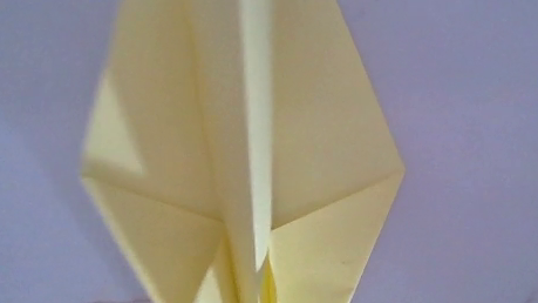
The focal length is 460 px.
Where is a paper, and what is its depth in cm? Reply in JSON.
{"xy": [242, 167], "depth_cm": 16.8}
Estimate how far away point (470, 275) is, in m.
0.189
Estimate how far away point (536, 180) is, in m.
0.189
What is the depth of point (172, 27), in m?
0.174
